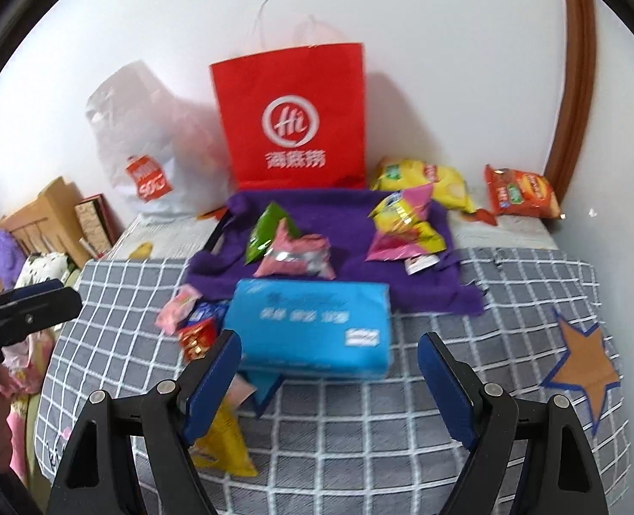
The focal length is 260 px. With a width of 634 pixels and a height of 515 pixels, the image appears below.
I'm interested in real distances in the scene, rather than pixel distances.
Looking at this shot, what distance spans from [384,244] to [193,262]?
0.248m

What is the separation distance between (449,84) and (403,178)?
0.218 metres

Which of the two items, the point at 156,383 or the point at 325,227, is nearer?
the point at 156,383

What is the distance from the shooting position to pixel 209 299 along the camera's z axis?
0.998ft

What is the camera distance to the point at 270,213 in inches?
13.22

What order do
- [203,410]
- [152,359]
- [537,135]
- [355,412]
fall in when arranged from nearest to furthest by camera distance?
[203,410]
[355,412]
[152,359]
[537,135]

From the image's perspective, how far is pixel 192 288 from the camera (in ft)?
1.009

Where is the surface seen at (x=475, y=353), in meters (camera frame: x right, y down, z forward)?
(0.173, 0.104, 0.237)

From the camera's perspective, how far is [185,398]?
0.217 ft

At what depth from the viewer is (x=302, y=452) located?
0.189 meters

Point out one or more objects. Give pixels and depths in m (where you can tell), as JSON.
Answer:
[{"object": "yellow-pink packet", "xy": [404, 229], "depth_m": 0.288}, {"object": "yellow chip bag", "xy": [422, 183]}, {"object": "green packet", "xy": [263, 231], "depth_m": 0.343}, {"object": "red paper bag", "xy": [293, 117], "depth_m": 0.350}, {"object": "purple cloth", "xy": [340, 212], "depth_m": 0.422}, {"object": "white plastic bag", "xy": [152, 153], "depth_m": 0.346}]

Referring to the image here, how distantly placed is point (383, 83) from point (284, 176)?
25.2 centimetres

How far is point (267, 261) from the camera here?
0.326 metres

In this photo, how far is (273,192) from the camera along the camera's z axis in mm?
435

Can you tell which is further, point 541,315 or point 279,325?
point 541,315

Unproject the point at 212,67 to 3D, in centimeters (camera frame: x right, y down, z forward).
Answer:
(-15.7, -28.0, 29.3)

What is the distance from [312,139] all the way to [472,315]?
12.95 inches

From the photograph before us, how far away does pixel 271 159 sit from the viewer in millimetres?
406
